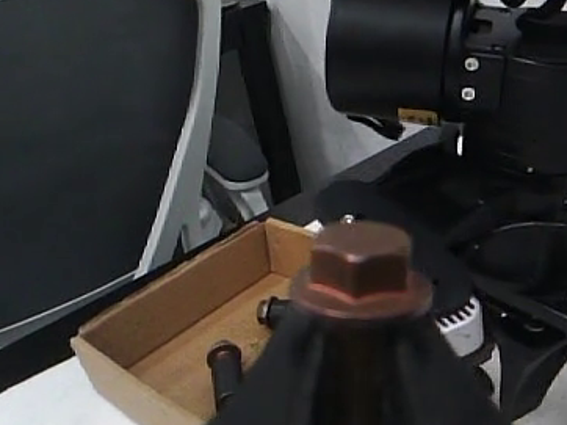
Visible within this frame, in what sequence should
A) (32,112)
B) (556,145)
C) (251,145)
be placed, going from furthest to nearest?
1. (251,145)
2. (32,112)
3. (556,145)

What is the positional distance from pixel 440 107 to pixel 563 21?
0.177 ft

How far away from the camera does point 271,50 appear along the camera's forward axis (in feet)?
5.066

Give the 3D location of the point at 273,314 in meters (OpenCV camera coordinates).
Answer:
(-0.006, 0.063, 0.490)

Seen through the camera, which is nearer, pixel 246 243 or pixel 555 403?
pixel 555 403

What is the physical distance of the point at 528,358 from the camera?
29.7 centimetres

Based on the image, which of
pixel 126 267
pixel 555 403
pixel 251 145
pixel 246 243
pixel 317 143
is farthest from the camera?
pixel 317 143

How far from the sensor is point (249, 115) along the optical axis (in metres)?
1.594

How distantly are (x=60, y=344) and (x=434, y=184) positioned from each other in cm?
34.3

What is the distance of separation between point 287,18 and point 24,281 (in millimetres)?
815

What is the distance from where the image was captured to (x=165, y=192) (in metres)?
0.854

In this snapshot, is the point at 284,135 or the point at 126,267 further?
the point at 284,135

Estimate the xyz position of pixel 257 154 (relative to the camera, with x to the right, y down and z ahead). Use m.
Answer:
(-0.037, -0.083, 1.105)

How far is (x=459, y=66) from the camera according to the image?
10.81 inches

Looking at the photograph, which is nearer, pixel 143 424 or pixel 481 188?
pixel 481 188

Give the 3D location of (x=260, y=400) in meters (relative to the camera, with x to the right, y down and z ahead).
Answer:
(-0.002, 0.021, 0.089)

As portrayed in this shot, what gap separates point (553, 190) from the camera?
0.920 feet

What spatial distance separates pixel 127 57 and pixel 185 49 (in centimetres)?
6.9

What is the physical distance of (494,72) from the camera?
0.270 meters

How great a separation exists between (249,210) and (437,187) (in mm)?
801

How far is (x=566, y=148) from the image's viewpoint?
0.888ft

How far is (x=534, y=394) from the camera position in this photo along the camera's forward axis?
1.032 ft

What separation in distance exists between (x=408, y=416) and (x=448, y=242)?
0.189m
